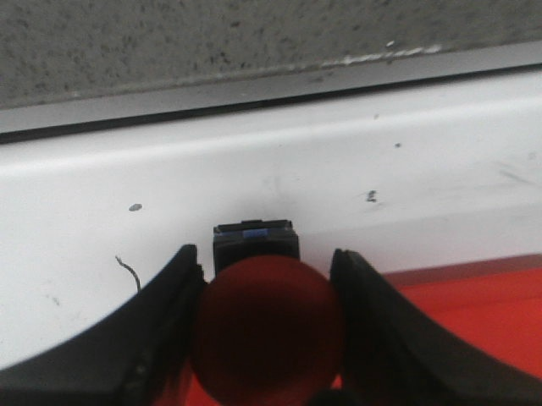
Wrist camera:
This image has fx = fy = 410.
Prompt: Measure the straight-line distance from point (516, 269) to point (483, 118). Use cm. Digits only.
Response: 9.0

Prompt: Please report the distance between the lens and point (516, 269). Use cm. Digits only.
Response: 24.3

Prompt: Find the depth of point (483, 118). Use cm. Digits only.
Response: 25.2

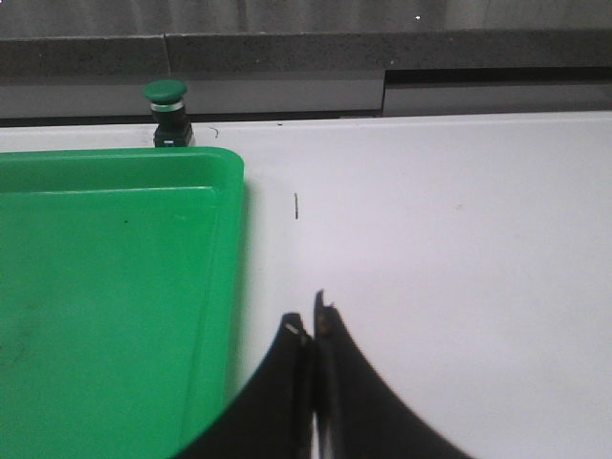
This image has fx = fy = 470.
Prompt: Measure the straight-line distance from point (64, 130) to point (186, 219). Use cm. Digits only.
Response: 23.4

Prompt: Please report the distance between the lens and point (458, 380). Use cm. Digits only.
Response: 26.0

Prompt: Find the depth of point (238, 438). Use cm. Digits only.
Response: 6.5

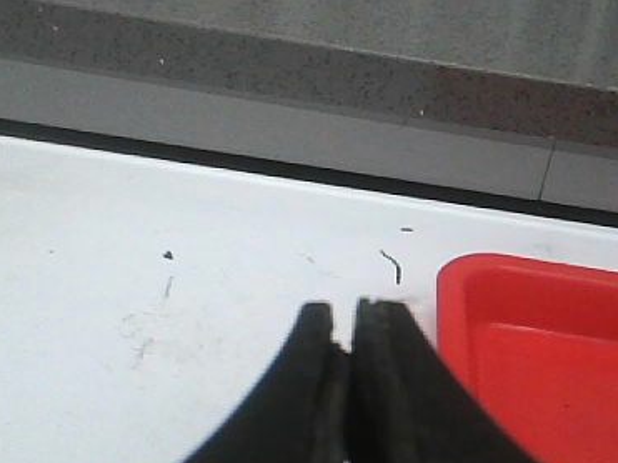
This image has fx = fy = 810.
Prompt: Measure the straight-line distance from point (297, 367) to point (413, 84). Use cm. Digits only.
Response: 42.4

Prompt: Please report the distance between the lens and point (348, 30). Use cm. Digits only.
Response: 53.3

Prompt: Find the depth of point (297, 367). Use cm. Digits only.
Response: 10.2

